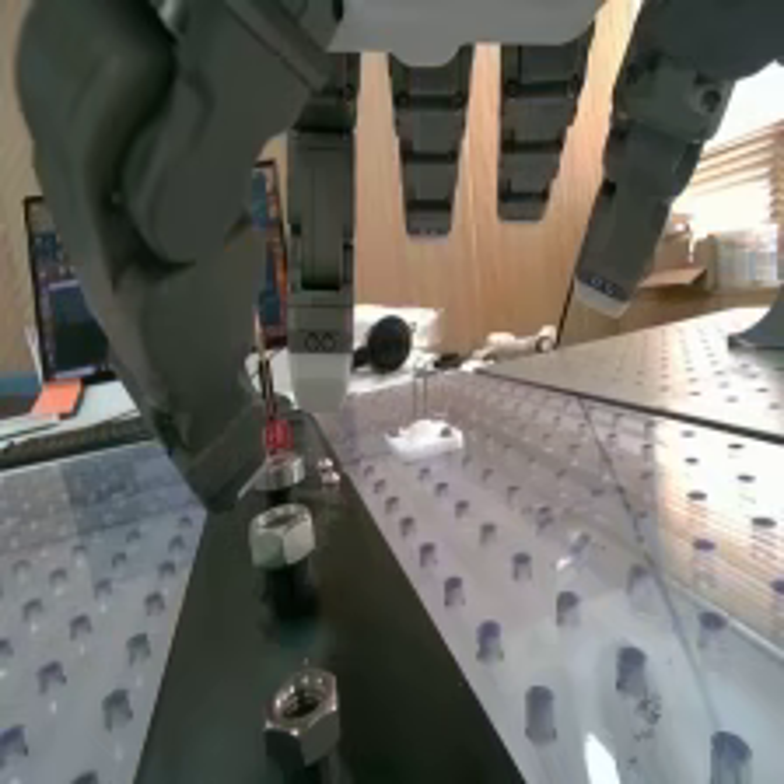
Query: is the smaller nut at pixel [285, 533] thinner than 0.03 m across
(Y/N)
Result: Y.
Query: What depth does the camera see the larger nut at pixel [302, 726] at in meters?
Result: 0.080 m.
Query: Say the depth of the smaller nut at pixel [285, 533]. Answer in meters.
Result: 0.143 m.
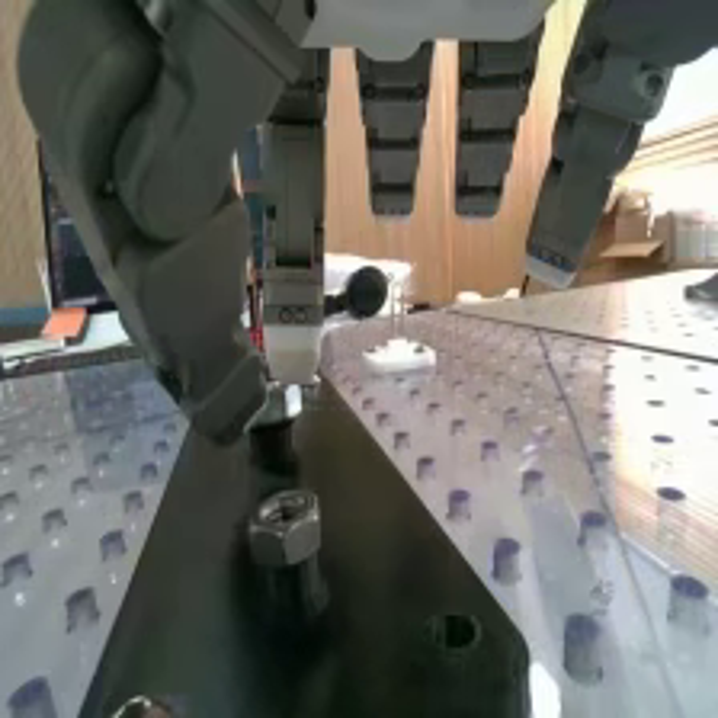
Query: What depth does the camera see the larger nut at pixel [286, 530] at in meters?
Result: 0.078 m.
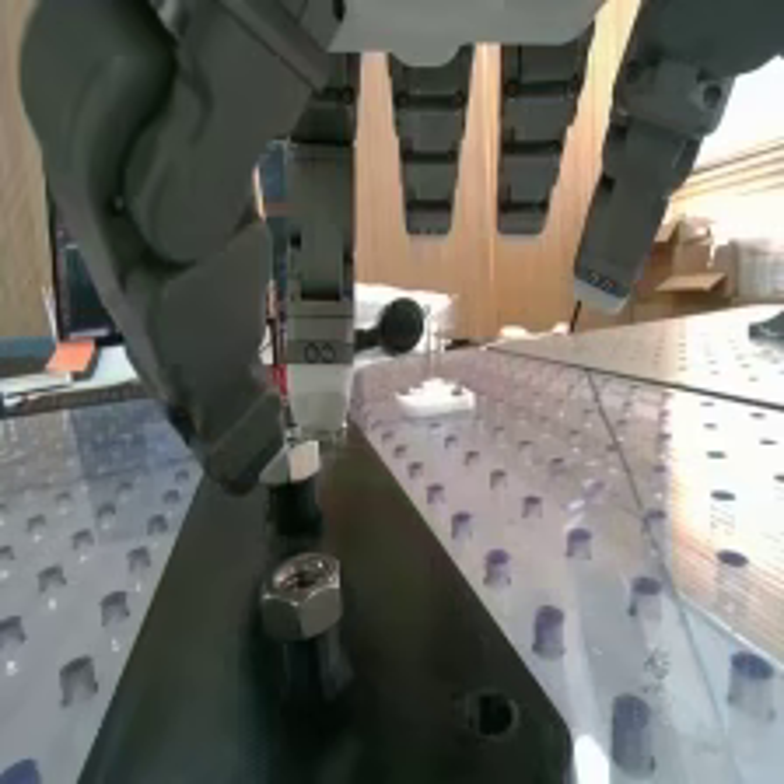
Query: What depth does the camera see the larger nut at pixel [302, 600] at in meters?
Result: 0.077 m.
